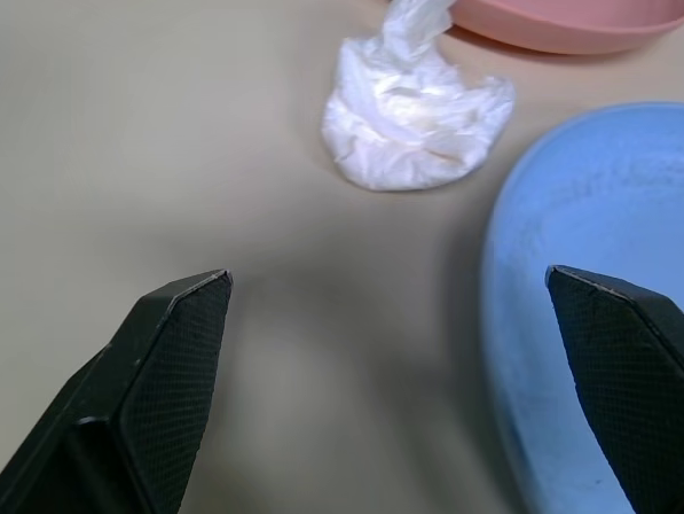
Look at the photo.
does the spot at x=331, y=399 exceed 3 inches in distance from the camera
yes
does the spot at x=391, y=177 exceed 11 inches in distance from the camera
no
does the spot at x=644, y=178 exceed 15 inches in distance from the camera
no
